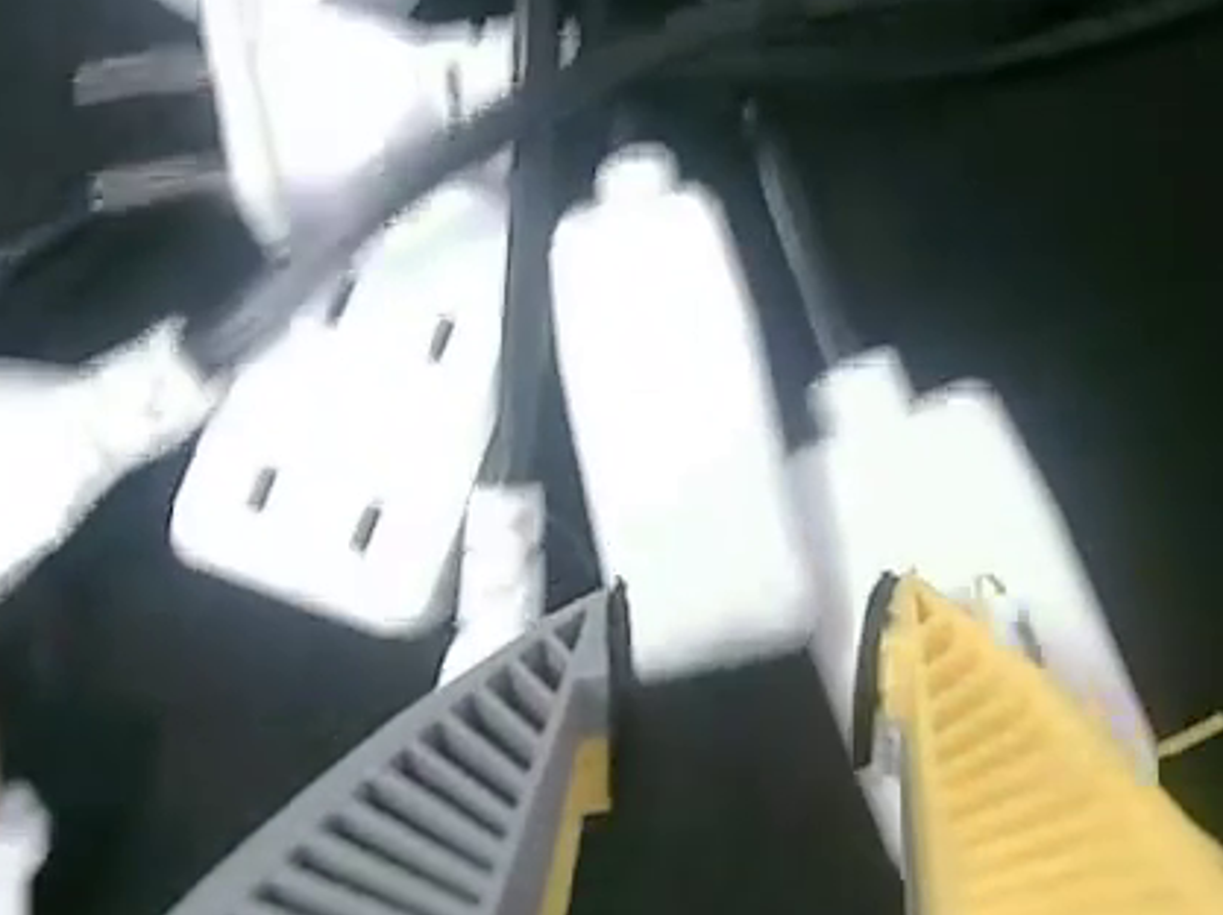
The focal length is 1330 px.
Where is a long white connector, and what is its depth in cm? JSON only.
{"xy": [667, 382], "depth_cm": 15.0}
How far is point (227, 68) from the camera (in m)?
0.150
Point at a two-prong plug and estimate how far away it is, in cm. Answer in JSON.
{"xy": [324, 80], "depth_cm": 15.2}
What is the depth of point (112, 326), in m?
0.165
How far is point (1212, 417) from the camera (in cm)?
16.5
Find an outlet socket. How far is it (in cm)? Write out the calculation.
Pixel: (353, 444)
Opposite edges: (298, 605), (399, 216)
Span in the image = √((399 - 298)² + (605 - 216)²) = 402 px
Physical span ≈ 4.7 cm
Distance from the camera = focal length × physical span / span in the image = 1330 × 4.7 / 402 = 15.5 cm
